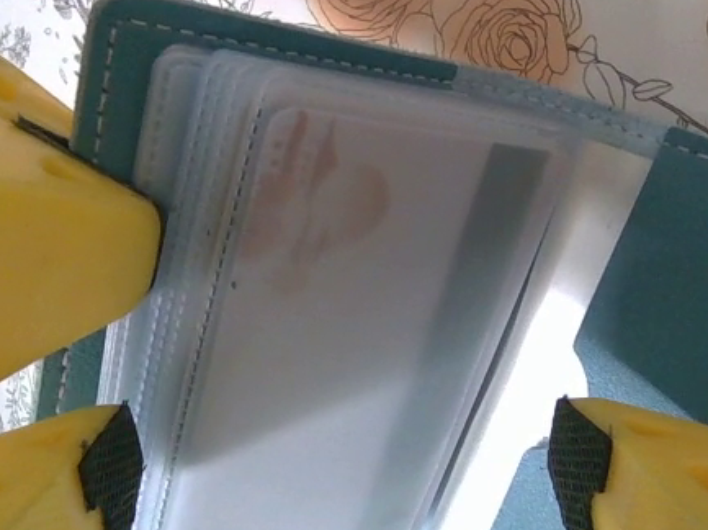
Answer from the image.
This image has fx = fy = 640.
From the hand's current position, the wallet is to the right.
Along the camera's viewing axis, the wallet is 10 cm out.
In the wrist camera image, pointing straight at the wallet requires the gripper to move up.
